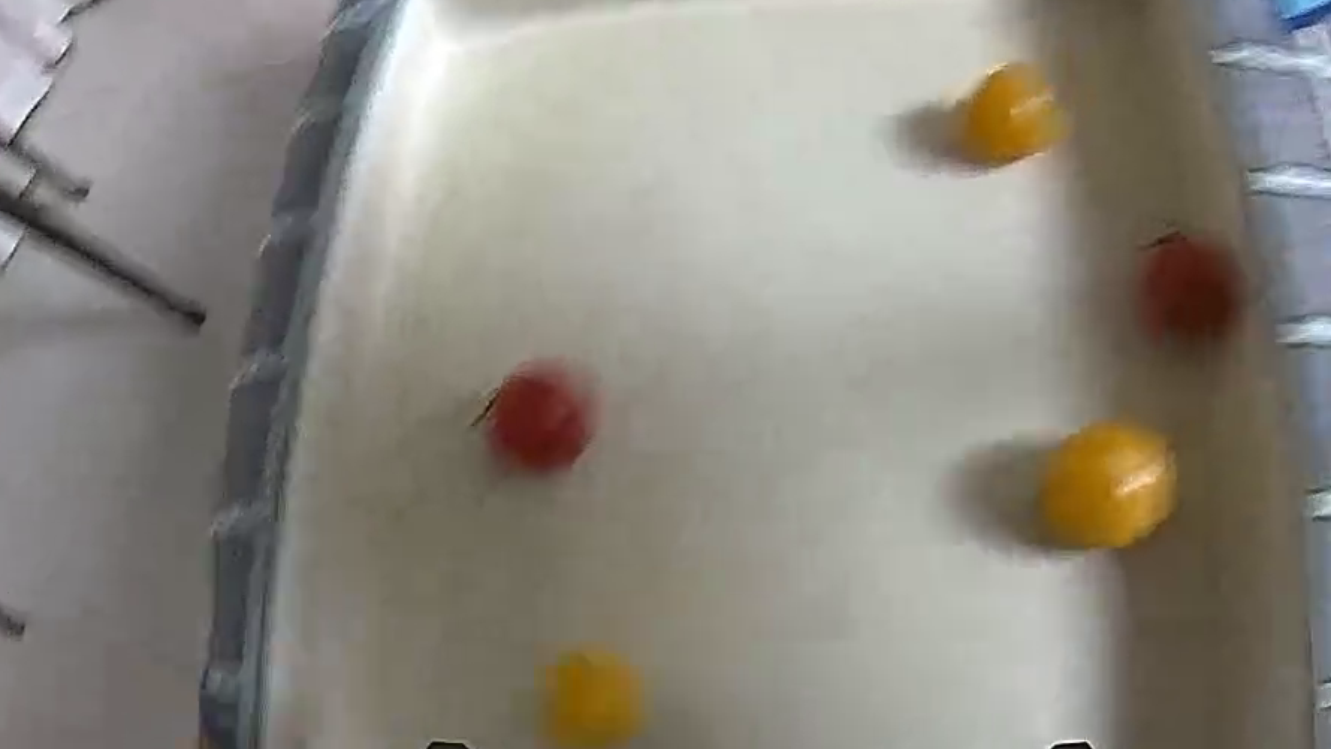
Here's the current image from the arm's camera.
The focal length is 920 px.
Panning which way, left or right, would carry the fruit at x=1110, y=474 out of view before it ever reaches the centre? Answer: left
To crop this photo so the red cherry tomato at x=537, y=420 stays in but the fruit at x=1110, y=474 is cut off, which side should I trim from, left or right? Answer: right
